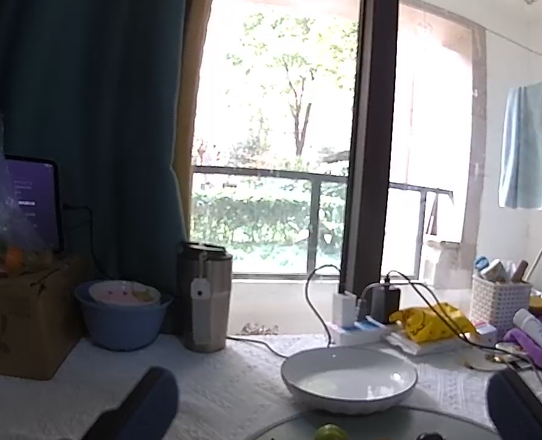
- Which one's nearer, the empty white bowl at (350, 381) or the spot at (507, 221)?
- The empty white bowl at (350, 381)
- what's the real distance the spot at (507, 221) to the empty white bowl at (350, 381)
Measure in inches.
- Approximately 86 inches
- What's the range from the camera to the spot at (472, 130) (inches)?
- Approximately 84 inches
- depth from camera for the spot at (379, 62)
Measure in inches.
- Approximately 28 inches
